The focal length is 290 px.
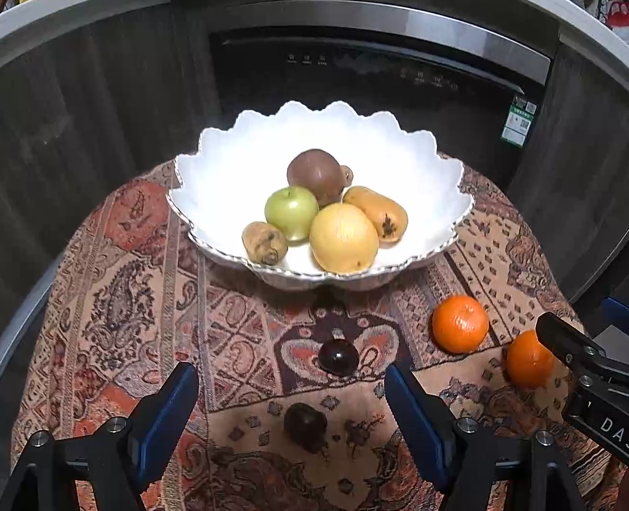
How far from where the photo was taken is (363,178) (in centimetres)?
34.3

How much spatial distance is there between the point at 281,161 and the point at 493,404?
336 millimetres

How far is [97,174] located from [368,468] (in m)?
0.527

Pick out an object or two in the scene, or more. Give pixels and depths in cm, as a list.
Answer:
- white scalloped bowl (223, 154): 31.1 cm
- green apple (292, 212): 24.7 cm
- orange-yellow oblong fruit (378, 212): 25.1 cm
- brown round fruit (317, 171): 27.8 cm
- patterned cloth (113, 298): 23.2 cm
- yellow round fruit (343, 237): 21.8 cm

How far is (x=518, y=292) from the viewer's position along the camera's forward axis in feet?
0.818

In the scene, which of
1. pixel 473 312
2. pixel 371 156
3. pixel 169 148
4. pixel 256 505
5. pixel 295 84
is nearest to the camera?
pixel 256 505

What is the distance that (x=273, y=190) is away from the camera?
12.61 inches

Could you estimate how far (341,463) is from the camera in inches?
6.13

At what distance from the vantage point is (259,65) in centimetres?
46.2

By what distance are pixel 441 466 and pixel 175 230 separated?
1.025 ft

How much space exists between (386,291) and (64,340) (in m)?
0.310

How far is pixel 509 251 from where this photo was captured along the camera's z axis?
28.4cm

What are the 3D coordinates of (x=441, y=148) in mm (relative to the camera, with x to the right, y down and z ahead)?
(226, -193, 465)

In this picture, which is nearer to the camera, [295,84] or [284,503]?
[284,503]

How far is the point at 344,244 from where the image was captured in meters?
0.217

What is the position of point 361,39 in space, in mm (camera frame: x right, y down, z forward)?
(82, -351, 379)

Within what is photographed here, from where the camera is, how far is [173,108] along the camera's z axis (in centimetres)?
48.5

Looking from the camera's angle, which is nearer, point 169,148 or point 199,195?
point 199,195
